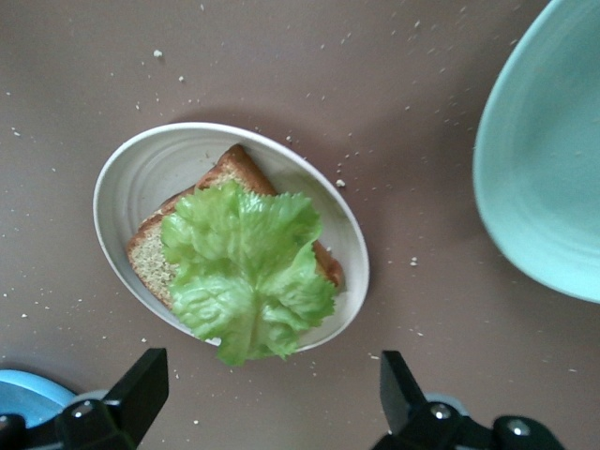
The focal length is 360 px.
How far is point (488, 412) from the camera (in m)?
0.329
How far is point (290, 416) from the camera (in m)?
0.406
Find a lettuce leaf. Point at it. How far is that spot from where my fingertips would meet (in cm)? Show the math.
Where the fingertips would meet: at (278, 358), depth ≈ 16.4 cm
Lettuce leaf: at (247, 288), depth ≈ 20.4 cm
Forward = object depth - fingertip depth = 20.4 - 16.4 = 4.0 cm
Right of the fingertips ≈ -2.0 cm
Down from the fingertips ≈ -2.5 cm
Total distance = √(forward² + right² + down²) = √(4.0² + (-2.0)² + (-2.5)²) = 5.1 cm
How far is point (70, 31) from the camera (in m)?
0.211
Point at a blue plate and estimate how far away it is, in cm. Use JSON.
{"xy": [536, 159], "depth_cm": 18.9}
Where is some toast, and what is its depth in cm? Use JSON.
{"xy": [155, 272], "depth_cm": 27.7}
